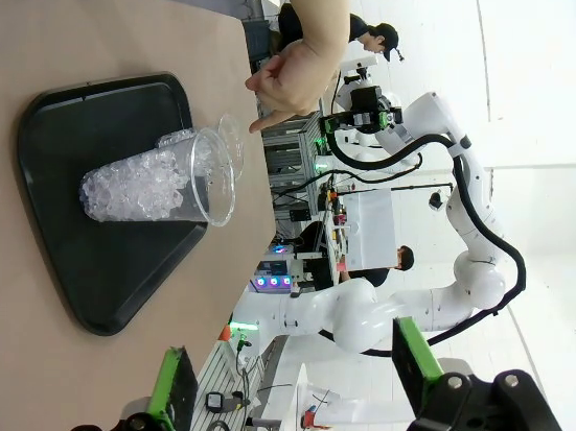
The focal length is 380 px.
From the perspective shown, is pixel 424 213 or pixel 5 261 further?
pixel 424 213

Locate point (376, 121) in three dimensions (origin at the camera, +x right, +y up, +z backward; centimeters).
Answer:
(15.9, 17.0, -65.0)

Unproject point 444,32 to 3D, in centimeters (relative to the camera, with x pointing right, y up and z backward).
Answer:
(169.4, 201.4, -354.0)

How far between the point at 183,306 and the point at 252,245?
337 millimetres

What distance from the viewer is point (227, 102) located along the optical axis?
0.76 metres

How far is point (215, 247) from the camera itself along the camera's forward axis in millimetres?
680

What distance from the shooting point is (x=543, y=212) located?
12.922ft

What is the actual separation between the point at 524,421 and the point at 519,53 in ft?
14.84

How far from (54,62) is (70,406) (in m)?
0.35

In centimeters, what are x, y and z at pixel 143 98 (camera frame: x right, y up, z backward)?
(-19.3, 15.9, -46.6)

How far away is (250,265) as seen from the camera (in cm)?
85.7

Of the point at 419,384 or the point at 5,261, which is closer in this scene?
the point at 419,384

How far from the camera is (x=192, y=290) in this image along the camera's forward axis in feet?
1.91

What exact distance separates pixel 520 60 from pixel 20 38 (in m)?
4.49

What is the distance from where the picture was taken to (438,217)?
14.076 feet

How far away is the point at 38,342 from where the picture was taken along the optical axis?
0.928 ft

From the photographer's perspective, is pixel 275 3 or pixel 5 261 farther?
pixel 275 3

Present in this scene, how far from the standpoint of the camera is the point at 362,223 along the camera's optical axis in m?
2.80

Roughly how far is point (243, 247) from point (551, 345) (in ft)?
11.40

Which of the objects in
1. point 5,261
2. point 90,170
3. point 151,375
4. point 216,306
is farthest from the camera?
point 216,306

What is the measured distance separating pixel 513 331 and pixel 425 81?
2.81 metres

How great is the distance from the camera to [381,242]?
2679 millimetres

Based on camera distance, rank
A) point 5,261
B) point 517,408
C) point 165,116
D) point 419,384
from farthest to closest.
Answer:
point 165,116, point 5,261, point 419,384, point 517,408
